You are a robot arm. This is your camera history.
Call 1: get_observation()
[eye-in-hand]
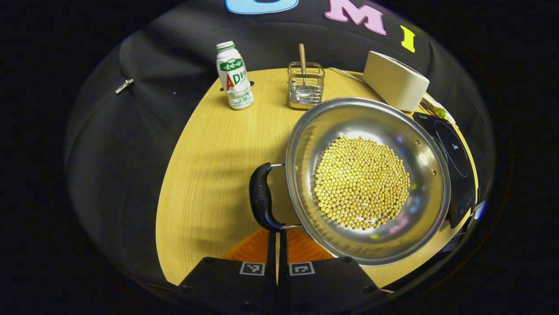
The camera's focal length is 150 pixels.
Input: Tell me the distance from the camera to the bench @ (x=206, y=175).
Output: approx. 22.8 cm
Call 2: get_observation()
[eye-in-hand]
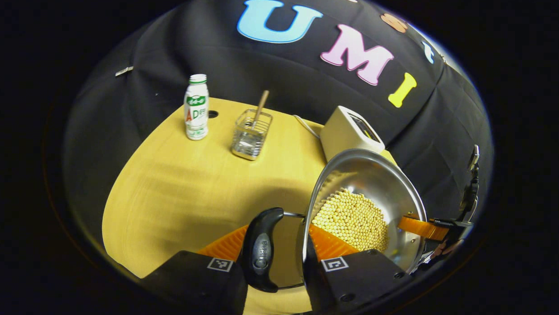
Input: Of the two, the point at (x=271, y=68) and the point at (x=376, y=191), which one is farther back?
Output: the point at (x=271, y=68)
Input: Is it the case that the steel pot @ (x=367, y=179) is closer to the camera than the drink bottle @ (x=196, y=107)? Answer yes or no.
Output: yes
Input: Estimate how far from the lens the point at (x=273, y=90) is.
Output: approx. 57.7 cm
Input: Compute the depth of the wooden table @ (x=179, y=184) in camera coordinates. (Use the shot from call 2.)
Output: approx. 24.7 cm
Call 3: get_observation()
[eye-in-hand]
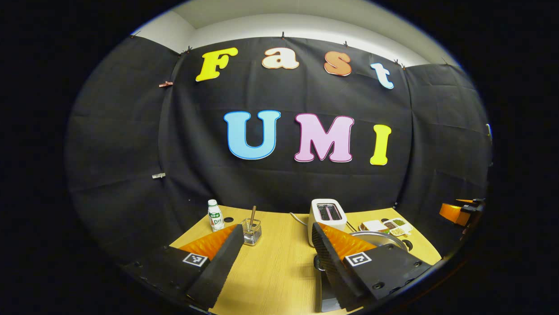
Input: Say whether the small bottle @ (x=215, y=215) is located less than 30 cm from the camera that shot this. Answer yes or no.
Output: no
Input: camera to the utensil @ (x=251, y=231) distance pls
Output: approx. 47.8 cm
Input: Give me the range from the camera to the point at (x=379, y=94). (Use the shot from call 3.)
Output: approx. 73.5 cm
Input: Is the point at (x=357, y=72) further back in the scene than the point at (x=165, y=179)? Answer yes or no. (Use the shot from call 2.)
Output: yes
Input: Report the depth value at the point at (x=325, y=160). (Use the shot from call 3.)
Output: approx. 80.1 cm
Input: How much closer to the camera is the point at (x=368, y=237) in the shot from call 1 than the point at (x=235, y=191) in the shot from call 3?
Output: 68.9 cm
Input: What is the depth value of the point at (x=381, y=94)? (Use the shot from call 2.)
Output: approx. 55.8 cm
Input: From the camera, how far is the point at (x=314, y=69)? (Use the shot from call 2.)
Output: approx. 50.3 cm
